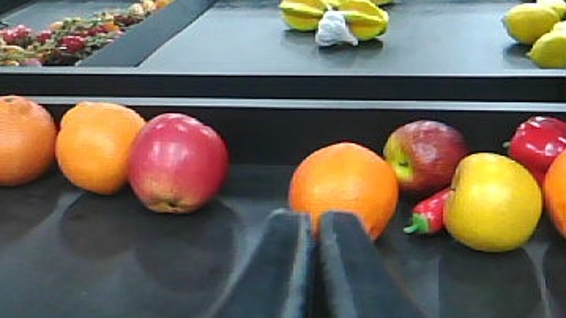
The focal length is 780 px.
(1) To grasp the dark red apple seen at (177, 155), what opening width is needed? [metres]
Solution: 0.092 metres
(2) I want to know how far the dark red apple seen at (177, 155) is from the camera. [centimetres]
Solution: 72.4 centimetres
